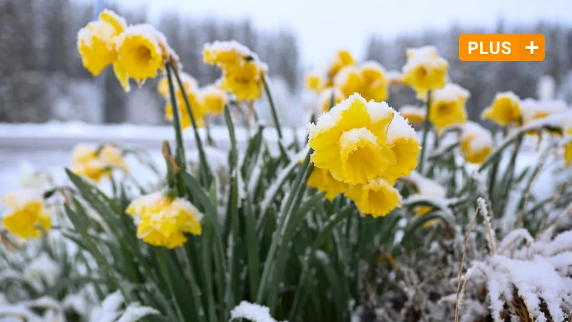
How far does the camera sit from the spot at pixel (568, 133)? Answer: The camera is separated from the spot at pixel (568, 133) by 705 mm.
Need depth of the spot at pixel (247, 57) from the camera. Answer: Seen from the camera, the spot at pixel (247, 57) lies at a depth of 674 mm.
Does the green stem located at (282, 226) appear deeper in the image than the clump of daffodils located at (363, 151)? (yes/no) Answer: yes
What distance is the spot at pixel (353, 163) from the camera at? Answer: Looking through the camera, the spot at pixel (353, 163) is about 392 mm away.
How far apart, point to point, are the green stem located at (282, 226) and the clump of daffodils located at (363, 151)? Answer: The actual distance between the green stem located at (282, 226) and the clump of daffodils located at (363, 151) is close to 184 mm.
